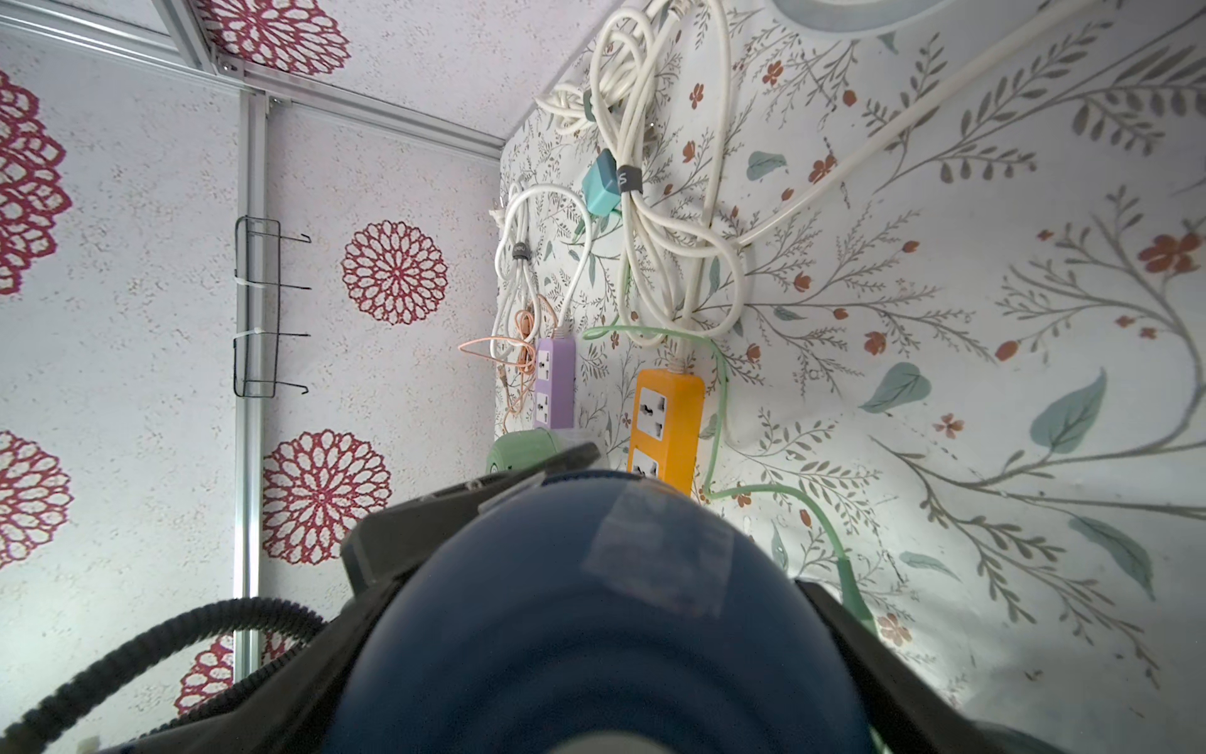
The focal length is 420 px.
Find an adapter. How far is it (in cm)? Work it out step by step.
Location: (668, 406)
Opposite edges: (632, 426), (698, 435)
Size in the image = sqrt((698 - 632)**2 + (435 - 426)**2) = 67 px
Physical size ~ 5.4 cm
Depth = focal length * physical size / size in the image = 420 * 5.4 / 67 = 33.9 cm
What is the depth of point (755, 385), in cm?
29.0
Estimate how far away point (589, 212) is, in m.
0.464
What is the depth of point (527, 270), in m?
0.643
